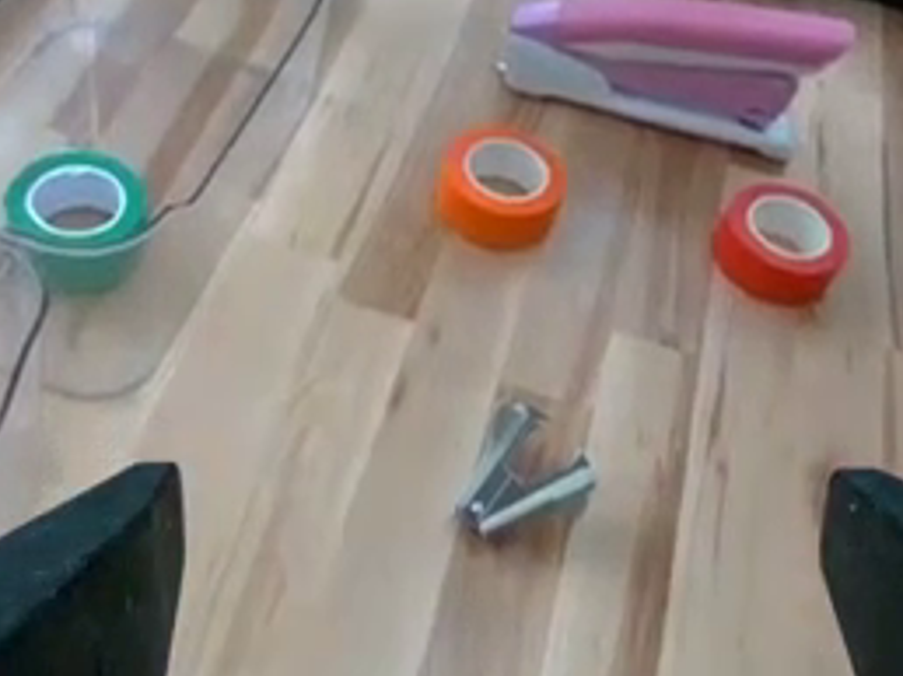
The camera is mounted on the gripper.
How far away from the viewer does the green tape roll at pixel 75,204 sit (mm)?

518 mm

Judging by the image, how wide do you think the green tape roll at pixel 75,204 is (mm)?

59 mm

